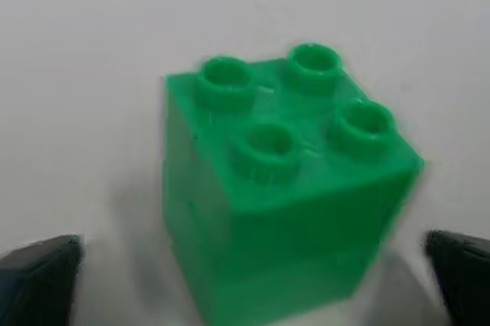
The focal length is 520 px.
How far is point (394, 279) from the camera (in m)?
0.106
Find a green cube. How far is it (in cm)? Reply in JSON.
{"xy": [291, 171], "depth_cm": 7.3}
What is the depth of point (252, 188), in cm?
7.3
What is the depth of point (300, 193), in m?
0.074
